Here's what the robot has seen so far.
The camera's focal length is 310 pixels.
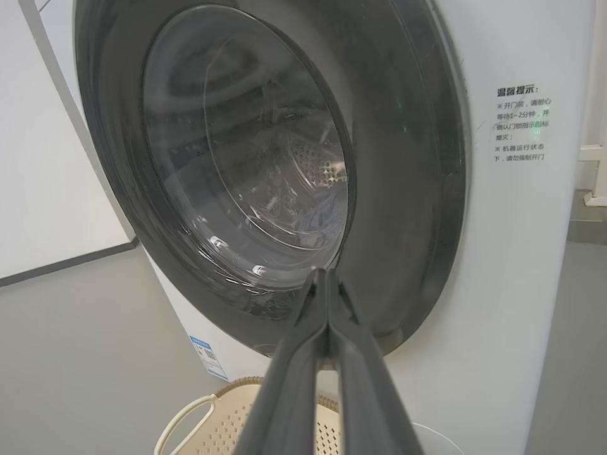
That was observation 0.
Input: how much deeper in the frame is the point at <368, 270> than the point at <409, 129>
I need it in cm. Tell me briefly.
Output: Roughly 6.8 cm farther from the camera.
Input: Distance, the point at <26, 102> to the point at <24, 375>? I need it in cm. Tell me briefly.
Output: 102.1 cm or so.
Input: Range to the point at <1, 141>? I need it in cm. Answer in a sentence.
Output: The depth is 120.0 cm.
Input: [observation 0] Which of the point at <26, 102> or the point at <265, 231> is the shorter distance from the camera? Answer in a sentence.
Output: The nearer one is the point at <265, 231>.
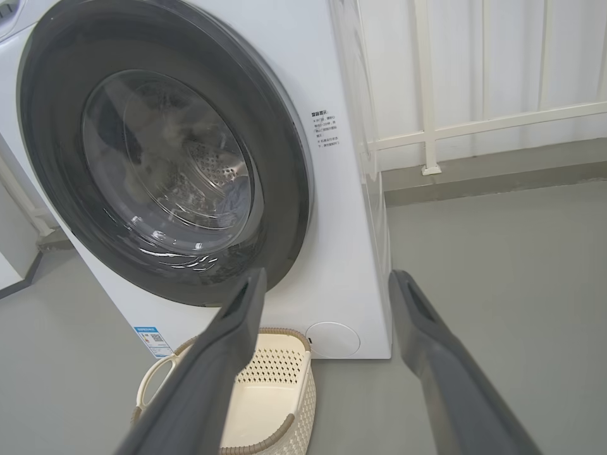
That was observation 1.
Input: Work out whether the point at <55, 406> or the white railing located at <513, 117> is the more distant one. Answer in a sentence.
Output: The white railing located at <513, 117> is the more distant one.
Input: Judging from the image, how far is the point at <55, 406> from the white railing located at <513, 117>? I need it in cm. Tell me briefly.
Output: About 153.6 cm.
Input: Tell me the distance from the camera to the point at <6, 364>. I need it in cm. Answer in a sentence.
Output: It's 90.7 cm away.
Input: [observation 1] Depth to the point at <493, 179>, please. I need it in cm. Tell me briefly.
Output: About 104.6 cm from the camera.
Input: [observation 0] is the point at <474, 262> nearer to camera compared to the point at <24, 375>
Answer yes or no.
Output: Yes.
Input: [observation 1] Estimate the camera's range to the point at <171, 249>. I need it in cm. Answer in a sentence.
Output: The camera is 55.5 cm from the point at <171, 249>.
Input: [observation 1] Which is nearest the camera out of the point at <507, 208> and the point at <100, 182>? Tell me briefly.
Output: The point at <100, 182>.
